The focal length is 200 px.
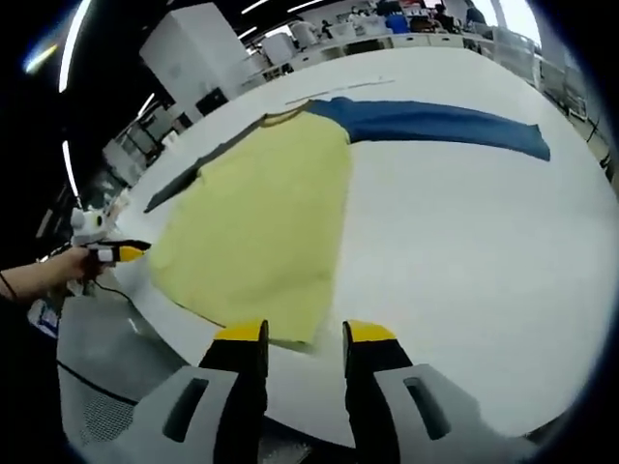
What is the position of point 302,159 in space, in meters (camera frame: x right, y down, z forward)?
(-0.004, -0.097, 0.258)

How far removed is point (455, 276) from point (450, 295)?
0.54 inches

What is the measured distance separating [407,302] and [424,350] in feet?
0.116

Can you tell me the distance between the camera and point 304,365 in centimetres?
12.0

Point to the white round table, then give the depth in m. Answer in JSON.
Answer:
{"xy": [464, 251], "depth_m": 0.115}

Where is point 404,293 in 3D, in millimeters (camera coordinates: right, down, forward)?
(66, 41, 121)

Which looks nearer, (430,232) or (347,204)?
(430,232)

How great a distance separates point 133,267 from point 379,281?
0.500 m

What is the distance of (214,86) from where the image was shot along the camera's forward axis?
2.091 meters

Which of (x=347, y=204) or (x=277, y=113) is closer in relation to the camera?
(x=347, y=204)

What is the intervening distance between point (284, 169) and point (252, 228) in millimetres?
93

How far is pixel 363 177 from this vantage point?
198mm

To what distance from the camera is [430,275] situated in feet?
0.391

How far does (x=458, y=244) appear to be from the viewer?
0.120 meters

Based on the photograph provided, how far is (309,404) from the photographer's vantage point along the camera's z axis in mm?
102

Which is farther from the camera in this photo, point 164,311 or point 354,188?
point 164,311

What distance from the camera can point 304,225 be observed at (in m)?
0.191

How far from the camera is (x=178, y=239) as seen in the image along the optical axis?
29.3cm
